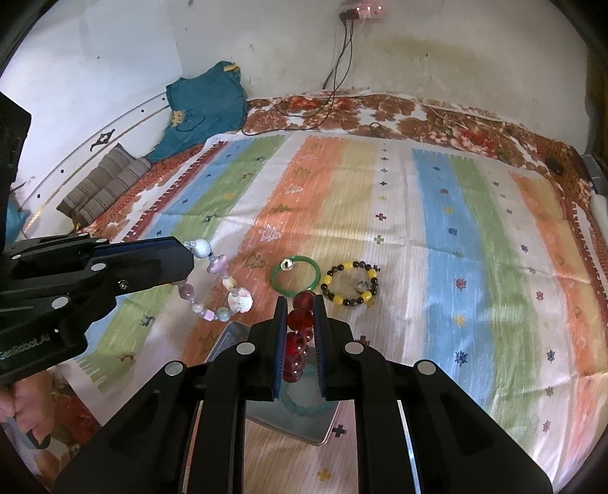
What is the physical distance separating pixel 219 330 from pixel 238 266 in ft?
0.368

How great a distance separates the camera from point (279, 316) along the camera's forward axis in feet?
0.330

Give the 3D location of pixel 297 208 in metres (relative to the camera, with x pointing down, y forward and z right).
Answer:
(-0.080, 0.458, -0.012)

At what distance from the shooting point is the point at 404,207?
1.383 feet

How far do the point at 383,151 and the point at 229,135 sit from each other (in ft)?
1.846

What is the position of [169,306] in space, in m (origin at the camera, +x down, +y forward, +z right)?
(0.094, 0.328, -0.220)

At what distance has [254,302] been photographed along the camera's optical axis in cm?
33.0

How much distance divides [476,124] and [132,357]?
1.156 metres

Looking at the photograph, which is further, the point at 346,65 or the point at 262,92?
the point at 262,92

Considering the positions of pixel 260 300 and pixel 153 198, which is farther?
pixel 153 198

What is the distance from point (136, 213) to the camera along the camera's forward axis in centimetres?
54.3

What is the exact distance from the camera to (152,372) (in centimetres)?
25.0

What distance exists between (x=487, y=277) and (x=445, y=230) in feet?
0.392

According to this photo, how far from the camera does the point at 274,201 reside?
47.9 cm

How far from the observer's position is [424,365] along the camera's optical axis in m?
0.064

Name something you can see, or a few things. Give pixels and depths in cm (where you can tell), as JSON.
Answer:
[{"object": "grey metal tray", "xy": [327, 429]}, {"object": "yellow-and-dark bracelet", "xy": [360, 285]}, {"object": "red bead bracelet", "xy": [298, 334]}, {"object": "pale pastel bead bracelet", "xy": [224, 281]}, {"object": "green bangle", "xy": [287, 264]}, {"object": "teal garment", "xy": [205, 103], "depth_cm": 83.3}]

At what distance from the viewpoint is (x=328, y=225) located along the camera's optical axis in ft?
1.358

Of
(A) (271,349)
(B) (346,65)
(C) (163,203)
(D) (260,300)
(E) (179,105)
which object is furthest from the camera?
(E) (179,105)
